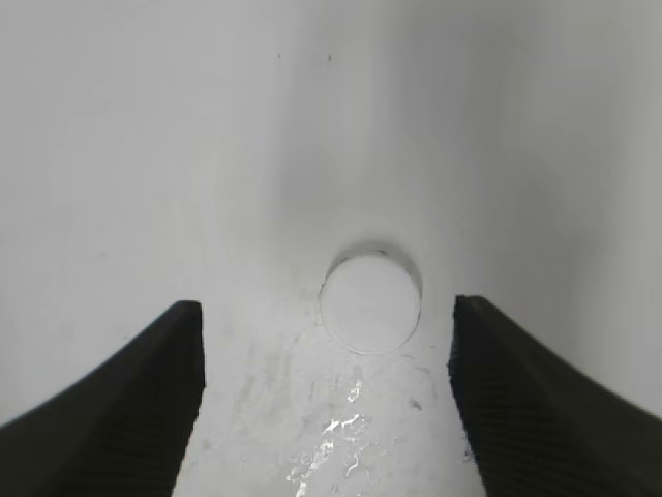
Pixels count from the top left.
| the cap seen at (370,304) offset from gripper (L/R) | 0.7 inches right |
| fingertip approach offset of the cap seen at (370,304) | 2.8 inches |
